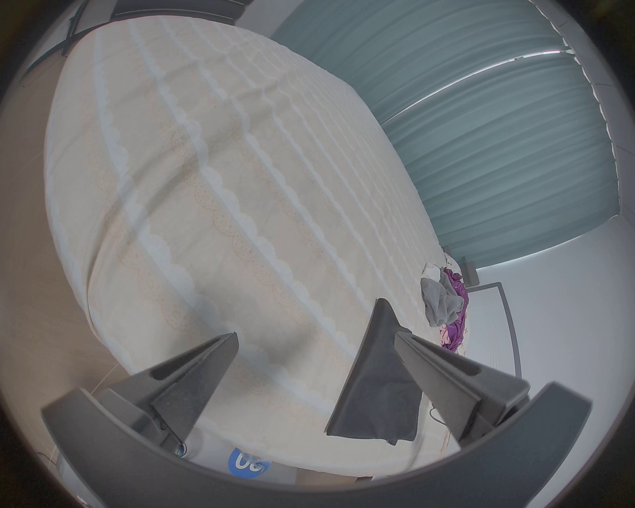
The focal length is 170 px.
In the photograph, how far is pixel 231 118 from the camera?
0.16 meters

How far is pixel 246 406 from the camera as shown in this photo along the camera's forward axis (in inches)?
4.21

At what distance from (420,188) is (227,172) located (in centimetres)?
165.5

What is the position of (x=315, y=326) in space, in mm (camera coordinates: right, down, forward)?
(-2, 79, 178)

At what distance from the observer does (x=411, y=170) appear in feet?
4.27

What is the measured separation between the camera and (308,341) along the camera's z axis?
0.549ft

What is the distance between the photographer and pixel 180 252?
0.360 ft

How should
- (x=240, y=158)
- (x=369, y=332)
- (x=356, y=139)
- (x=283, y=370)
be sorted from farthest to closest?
(x=356, y=139) → (x=369, y=332) → (x=240, y=158) → (x=283, y=370)

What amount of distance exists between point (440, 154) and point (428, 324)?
1391 millimetres

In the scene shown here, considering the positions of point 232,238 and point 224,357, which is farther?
point 232,238

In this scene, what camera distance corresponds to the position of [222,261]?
0.13m

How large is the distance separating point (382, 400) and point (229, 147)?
1.309 feet

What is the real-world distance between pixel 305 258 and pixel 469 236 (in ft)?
6.15

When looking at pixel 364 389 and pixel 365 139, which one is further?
pixel 365 139

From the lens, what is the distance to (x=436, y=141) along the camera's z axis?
3.469ft

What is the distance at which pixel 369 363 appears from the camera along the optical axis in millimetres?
202

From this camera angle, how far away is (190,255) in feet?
0.38

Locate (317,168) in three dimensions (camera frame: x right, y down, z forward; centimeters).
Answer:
(0.1, -14.1, 26.3)

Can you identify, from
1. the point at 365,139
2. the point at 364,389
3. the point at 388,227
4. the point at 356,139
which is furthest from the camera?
the point at 365,139

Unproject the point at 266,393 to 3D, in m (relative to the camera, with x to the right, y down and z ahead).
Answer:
(-0.044, 0.122, 0.122)

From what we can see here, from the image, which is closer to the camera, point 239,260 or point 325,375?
point 239,260

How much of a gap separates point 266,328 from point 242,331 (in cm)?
2.2

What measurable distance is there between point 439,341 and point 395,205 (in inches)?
22.73
